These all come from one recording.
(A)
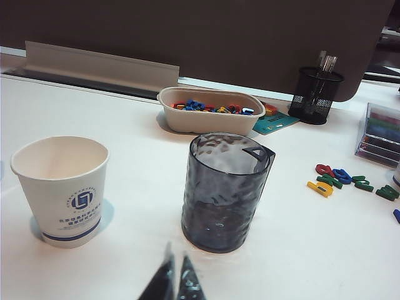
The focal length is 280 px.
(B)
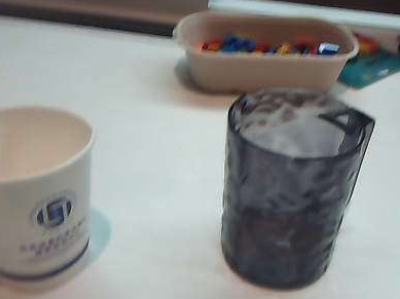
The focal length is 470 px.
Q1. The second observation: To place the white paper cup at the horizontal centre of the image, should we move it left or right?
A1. right

